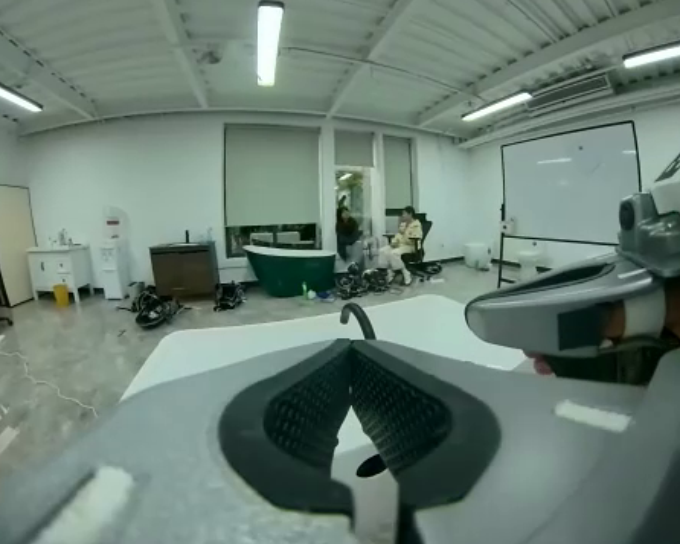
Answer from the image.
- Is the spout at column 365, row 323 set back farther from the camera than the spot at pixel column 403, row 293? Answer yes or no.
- no
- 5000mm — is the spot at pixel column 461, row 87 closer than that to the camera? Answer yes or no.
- yes
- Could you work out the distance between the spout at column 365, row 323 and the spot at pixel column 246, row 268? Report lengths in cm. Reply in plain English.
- From the spout at column 365, row 323 to the spot at pixel column 246, row 268 it is 316.4cm.
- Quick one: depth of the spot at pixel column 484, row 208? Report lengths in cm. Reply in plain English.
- From the viewpoint of this photo, the spot at pixel column 484, row 208 is 409.6cm away.
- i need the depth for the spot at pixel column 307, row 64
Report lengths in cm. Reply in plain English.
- The camera sees the spot at pixel column 307, row 64 at a depth of 192.3cm.
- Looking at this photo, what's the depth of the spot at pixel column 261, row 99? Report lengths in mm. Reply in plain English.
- From the lens, the spot at pixel column 261, row 99 is about 2567mm away.
